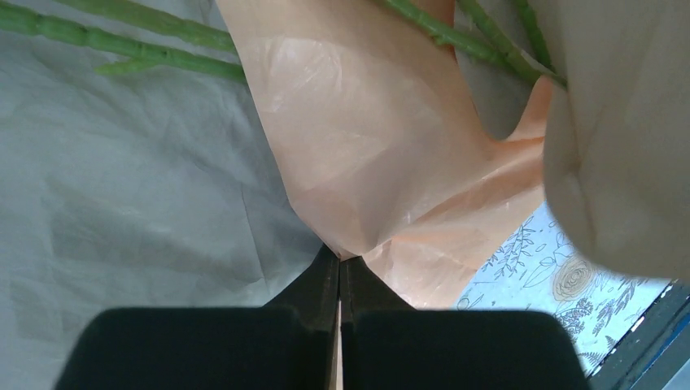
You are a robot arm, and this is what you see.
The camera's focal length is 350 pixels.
1. What's the z-distance of pixel (95, 314) from the camera?
1: 0.128 m
2: 0.226 m
1
2. Calculate the distance from pixel (360, 84) to pixel (420, 140).
1: 0.020 m
2: 0.031 m
2
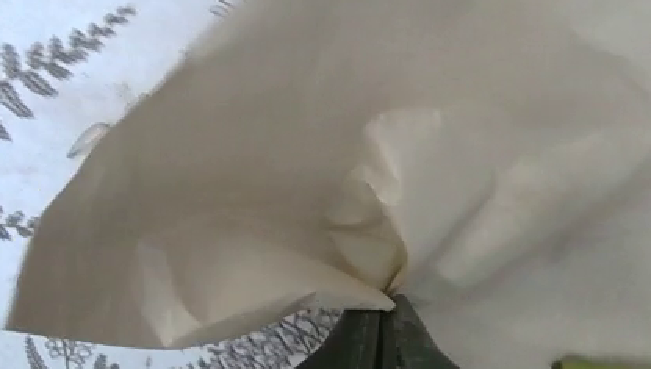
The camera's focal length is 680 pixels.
3. What's the z-distance of pixel (484, 66) from the camera?
1: 0.135 m
2: 0.030 m
3: 0.014 m
4: 0.063 m
1
4. Calculate the distance from pixel (63, 146) to pixel (489, 8).
1: 0.051 m
2: 0.145 m
3: 0.086 m
3
